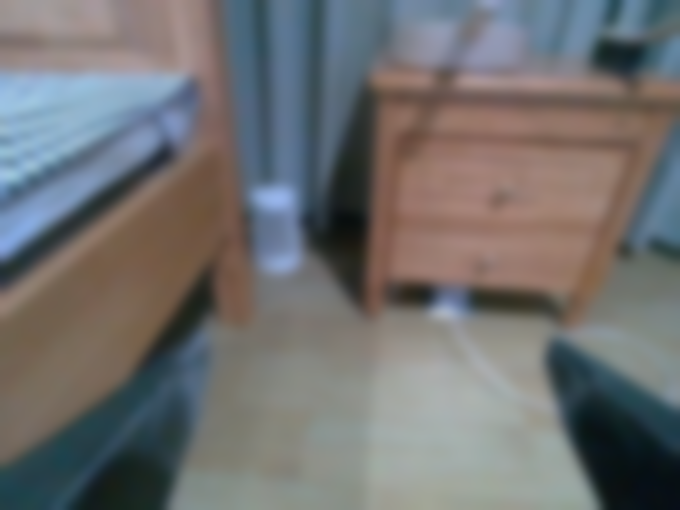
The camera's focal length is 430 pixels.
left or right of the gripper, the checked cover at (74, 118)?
Left
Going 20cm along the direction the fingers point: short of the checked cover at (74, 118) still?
Yes
